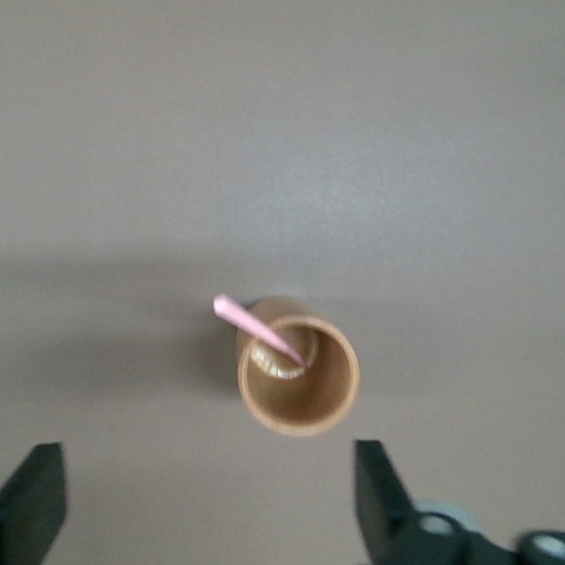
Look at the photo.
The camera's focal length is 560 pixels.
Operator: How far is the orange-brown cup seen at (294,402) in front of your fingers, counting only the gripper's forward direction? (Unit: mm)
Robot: Approx. 265 mm.
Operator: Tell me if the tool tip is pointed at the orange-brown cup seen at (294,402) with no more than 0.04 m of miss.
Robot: Nope
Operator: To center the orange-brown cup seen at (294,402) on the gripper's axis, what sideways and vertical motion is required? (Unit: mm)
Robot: Shift 52 mm to the right and 88 mm down.
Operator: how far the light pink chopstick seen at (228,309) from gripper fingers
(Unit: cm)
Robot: I estimate 16.0 cm.
